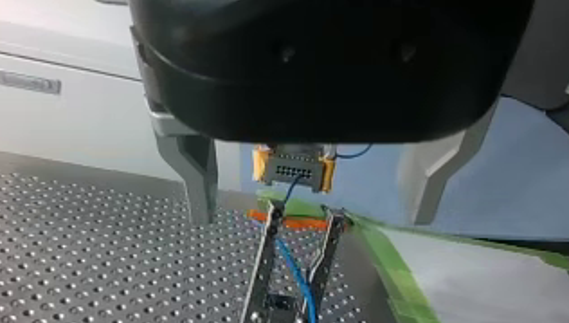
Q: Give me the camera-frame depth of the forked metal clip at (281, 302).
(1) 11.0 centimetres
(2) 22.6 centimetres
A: 2
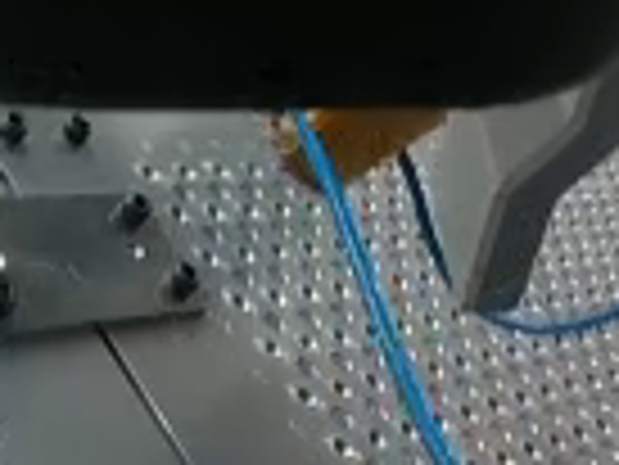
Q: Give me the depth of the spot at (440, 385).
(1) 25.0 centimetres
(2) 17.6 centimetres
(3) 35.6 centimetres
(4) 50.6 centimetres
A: 4
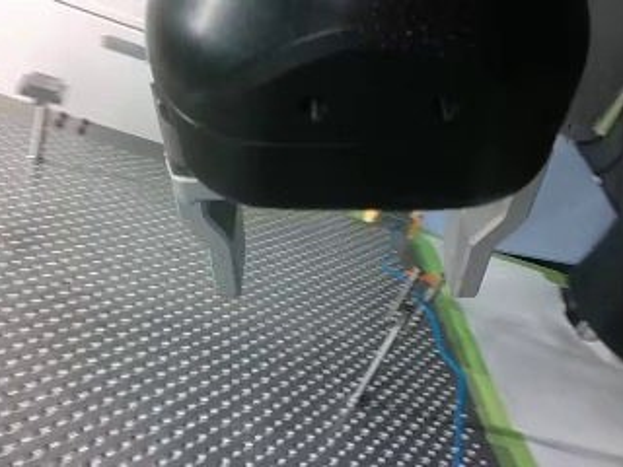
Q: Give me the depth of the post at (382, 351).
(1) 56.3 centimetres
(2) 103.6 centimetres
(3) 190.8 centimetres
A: 1
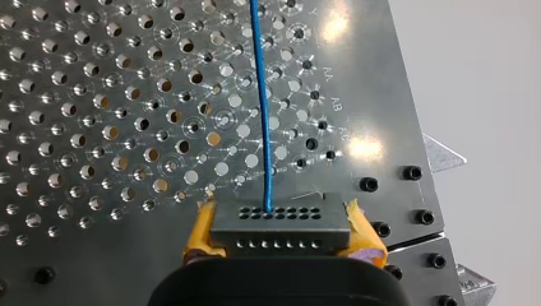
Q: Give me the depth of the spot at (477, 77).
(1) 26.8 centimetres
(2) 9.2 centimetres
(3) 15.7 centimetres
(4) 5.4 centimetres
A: 1
